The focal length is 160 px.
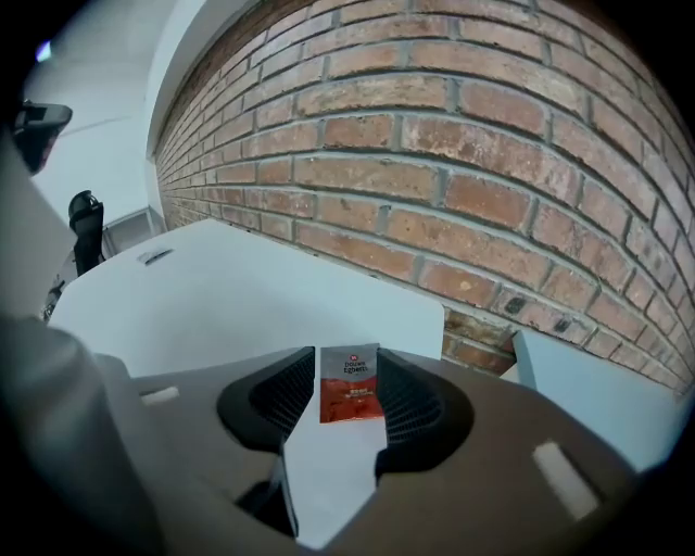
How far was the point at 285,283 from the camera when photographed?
23.6cm

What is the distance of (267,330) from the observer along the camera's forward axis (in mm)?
162

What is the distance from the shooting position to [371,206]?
0.217 m

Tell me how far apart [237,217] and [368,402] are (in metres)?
0.534

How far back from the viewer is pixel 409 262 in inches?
8.75

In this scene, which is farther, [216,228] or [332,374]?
[216,228]

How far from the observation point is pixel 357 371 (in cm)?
13.3

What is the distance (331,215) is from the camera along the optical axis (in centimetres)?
25.7

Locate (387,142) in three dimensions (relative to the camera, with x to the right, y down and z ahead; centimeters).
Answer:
(5.0, -16.3, 16.8)

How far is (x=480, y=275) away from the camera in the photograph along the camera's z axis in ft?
0.579

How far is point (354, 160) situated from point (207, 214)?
66.9 cm

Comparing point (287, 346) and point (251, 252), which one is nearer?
point (287, 346)

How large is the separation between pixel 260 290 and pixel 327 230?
14.6cm

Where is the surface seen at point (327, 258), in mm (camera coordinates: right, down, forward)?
(-37, -27, 301)

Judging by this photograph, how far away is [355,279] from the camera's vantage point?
0.260 meters

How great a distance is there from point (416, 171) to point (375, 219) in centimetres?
8.4

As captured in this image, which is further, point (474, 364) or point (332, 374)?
point (474, 364)
